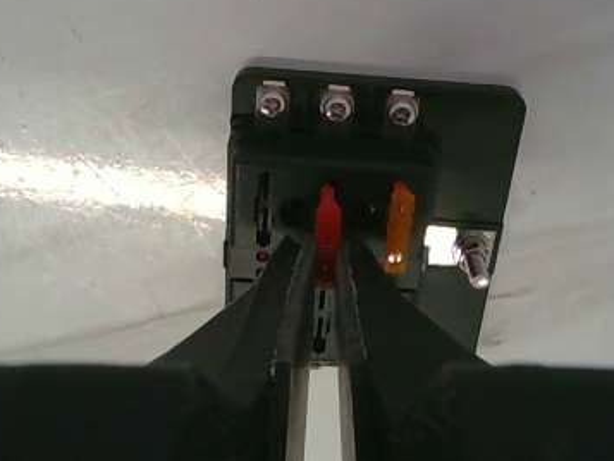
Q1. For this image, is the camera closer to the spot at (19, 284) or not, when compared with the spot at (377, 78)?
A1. no

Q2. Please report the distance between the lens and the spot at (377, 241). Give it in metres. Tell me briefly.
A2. Looks like 0.165 m.

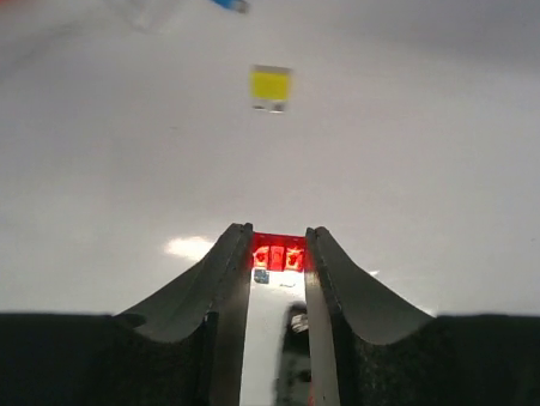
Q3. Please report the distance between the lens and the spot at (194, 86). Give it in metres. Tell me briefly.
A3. Looks like 0.239 m.

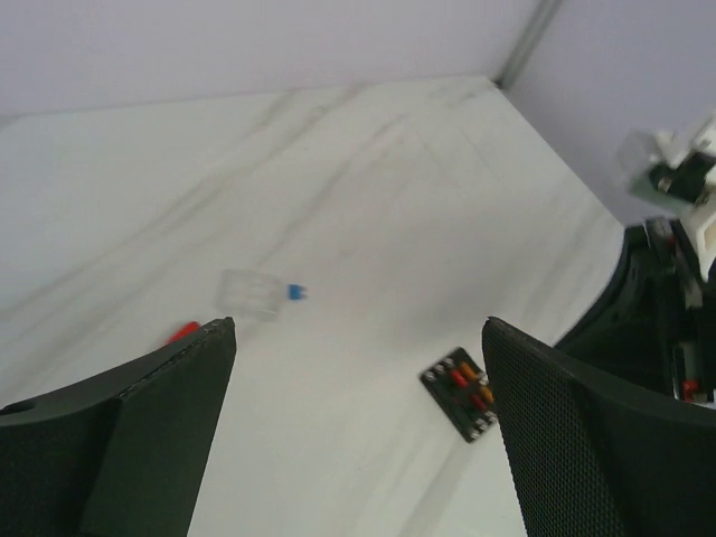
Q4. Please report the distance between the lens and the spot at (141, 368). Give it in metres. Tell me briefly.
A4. Looks like 0.103 m.

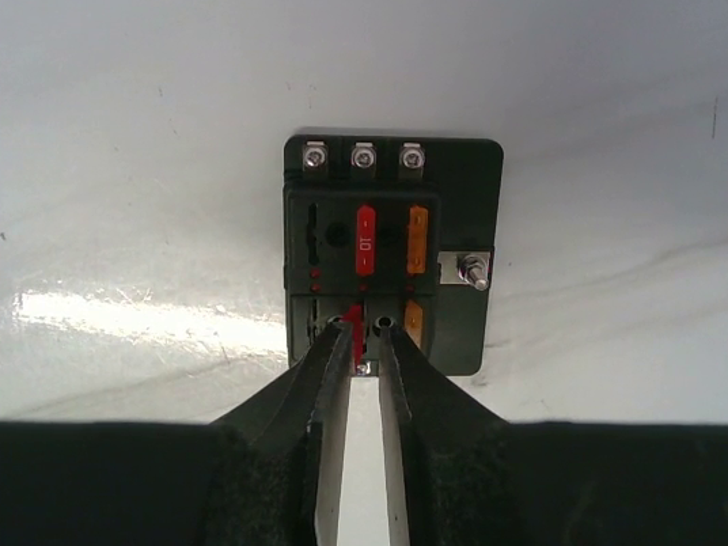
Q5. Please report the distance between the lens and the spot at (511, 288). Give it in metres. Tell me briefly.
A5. Looks like 0.193 m.

